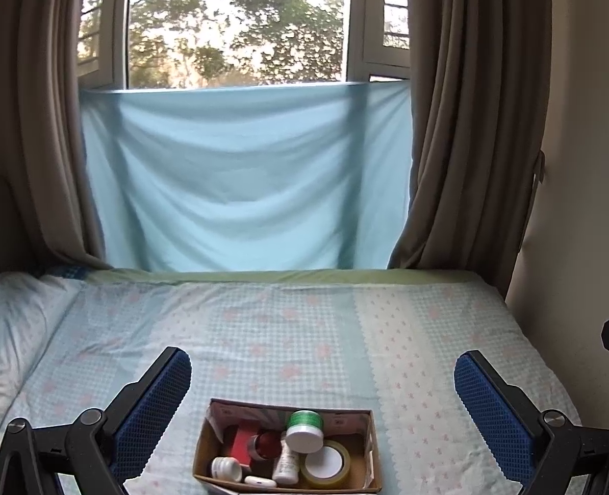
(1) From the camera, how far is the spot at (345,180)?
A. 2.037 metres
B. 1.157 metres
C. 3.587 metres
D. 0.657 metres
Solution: B
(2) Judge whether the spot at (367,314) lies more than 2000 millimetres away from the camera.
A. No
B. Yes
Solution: A
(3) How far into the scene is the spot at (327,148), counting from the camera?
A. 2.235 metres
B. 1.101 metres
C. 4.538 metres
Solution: B
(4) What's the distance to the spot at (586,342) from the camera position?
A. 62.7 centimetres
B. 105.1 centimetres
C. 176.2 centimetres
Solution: A
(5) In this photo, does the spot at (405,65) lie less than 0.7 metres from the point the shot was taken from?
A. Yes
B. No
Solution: B
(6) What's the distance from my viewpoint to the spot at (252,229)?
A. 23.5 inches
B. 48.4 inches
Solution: B
